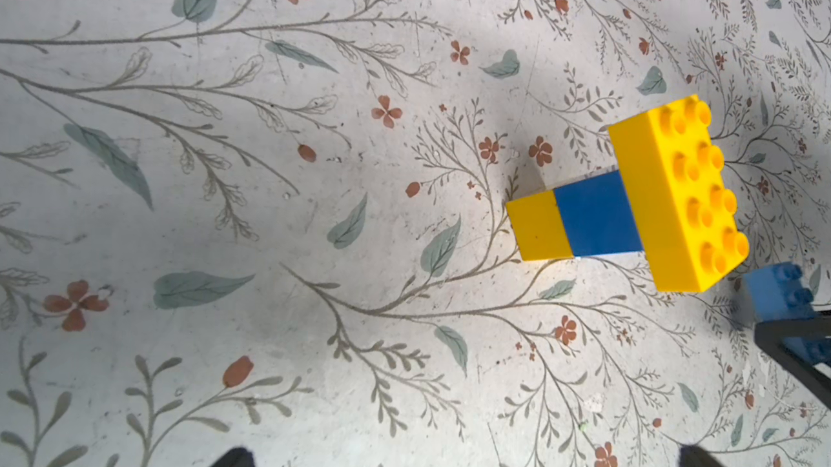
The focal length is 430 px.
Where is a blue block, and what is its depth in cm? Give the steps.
Location: (598, 220)
Edge pixels: (585, 179), (608, 253)
Size in pixels = sqrt((608 - 585)**2 + (253 - 179)**2) = 77 px
Actual size ~ 3.0 cm
Distance = focal length * actual size / size in pixels = 430 * 3.0 / 77 = 16.8 cm
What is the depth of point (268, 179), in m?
0.175
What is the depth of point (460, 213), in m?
0.218
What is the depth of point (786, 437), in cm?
34.3
